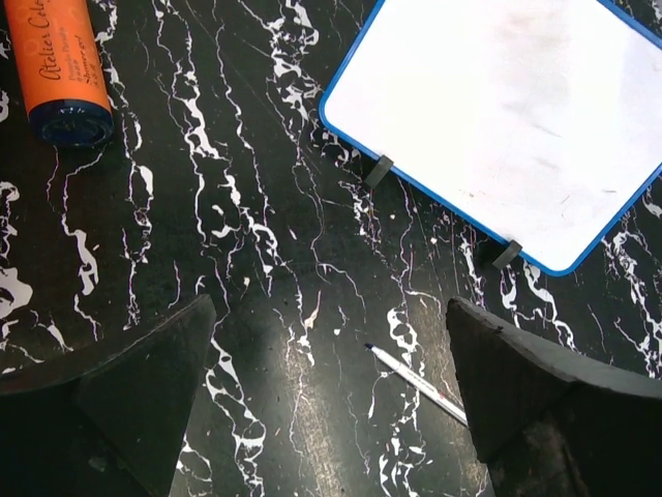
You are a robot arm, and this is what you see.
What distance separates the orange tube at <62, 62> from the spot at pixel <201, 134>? Roughly 11.2 centimetres.
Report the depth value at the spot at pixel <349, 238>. Roughly 38.2 centimetres.
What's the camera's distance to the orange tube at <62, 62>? Roughly 29.1 centimetres.
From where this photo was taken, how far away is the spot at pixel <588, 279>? Roughly 45.3 centimetres.
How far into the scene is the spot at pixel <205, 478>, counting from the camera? Roughly 30.5 centimetres.
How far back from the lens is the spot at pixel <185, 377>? Roughly 12.0 centimetres.
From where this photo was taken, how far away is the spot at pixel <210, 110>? Roughly 37.2 centimetres.
